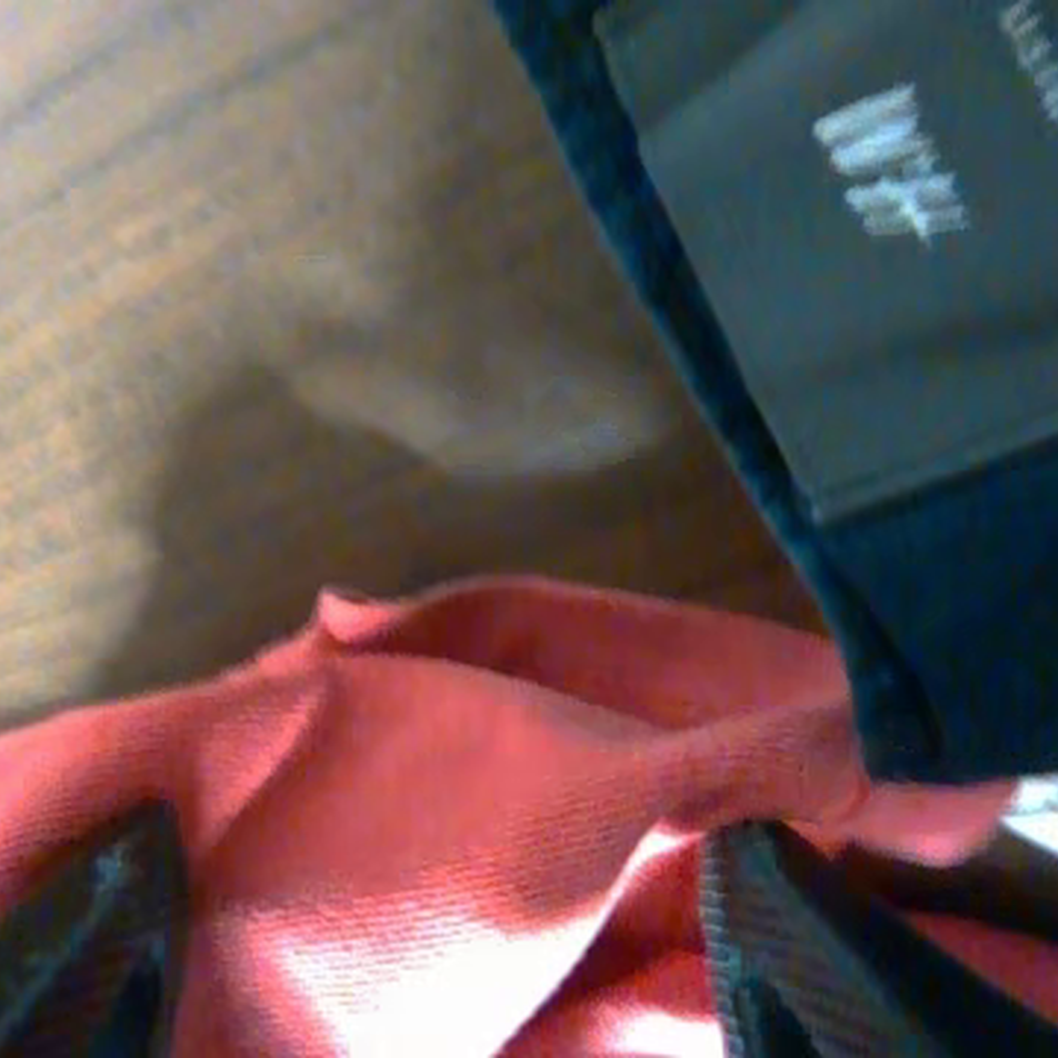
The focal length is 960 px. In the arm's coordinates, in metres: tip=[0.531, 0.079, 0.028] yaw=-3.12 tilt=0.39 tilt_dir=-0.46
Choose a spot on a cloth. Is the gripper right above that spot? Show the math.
Cloth: pixel (451, 783)
Where the gripper would land: (436, 872)
Error right in the image ≈ -0.001 m
Error up in the image ≈ 0.005 m
Image right, in the arm's axes = (cos(yaw), sin(yaw)) = (cos(-3.12), sin(-3.12)) = (-1.000, -0.022)
Image up, in the arm's axes = (-sin(yaw), cos(yaw)) = (0.022, -1.000)
Move = error right × image right + error up × image up = -0.001 × (-1.000, -0.022) + 0.005 × (0.022, -1.000) = (0.001, -0.005) m
Target = tip + move = (0.531, 0.079) + (0.001, -0.005) = (0.532, 0.074) m
Length of the move = √(0.001² + (-0.005)²) = 0.005 m
Lined up (within 0.02 m)? 0.005 < 0.02, so yes
